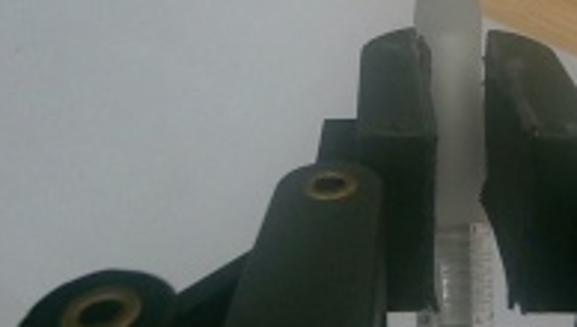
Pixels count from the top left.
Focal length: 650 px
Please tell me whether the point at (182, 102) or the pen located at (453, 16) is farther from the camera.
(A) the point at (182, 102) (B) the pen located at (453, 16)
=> (A) the point at (182, 102)
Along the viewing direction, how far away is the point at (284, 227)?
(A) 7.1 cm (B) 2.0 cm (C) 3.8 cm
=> (A) 7.1 cm
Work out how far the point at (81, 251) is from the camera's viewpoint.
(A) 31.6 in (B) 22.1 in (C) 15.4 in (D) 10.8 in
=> (D) 10.8 in
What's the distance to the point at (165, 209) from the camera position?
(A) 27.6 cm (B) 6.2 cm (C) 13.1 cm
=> (A) 27.6 cm
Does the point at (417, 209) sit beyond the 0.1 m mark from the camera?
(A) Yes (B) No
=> (B) No
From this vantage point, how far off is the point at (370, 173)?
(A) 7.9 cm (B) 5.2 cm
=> (A) 7.9 cm
